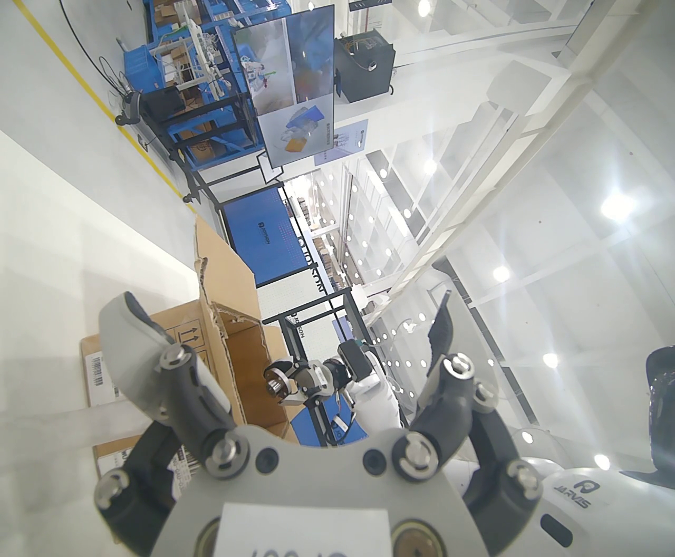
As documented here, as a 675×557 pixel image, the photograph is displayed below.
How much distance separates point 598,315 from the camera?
3696mm

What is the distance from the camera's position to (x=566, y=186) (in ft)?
12.920

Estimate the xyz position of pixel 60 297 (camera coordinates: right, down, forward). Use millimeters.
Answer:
(-321, 17, 290)

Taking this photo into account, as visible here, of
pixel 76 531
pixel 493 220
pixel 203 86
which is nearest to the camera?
pixel 76 531

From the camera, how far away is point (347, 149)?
3.638m

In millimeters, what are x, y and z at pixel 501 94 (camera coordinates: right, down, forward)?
(2712, -2865, 3590)

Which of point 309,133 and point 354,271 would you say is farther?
point 354,271

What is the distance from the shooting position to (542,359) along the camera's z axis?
14.695 ft

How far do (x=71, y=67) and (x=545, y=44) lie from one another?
552.4cm

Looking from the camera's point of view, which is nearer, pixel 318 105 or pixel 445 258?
pixel 318 105

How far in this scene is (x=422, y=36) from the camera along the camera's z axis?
11.231 feet

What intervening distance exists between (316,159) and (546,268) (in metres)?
4.273

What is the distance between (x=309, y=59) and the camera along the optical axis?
7.418 ft

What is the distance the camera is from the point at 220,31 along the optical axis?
9.568 ft

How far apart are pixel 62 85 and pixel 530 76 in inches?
202.10

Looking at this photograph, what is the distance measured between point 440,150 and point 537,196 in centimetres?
184.2

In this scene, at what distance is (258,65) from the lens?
7.049ft

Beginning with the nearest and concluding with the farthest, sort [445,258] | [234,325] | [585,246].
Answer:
[234,325] → [585,246] → [445,258]

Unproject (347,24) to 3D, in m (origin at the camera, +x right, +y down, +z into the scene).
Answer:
(0.349, -3.635, 3.330)

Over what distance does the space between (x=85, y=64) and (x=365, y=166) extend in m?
4.569

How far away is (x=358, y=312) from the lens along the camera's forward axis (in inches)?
45.14

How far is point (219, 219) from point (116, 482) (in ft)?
13.857
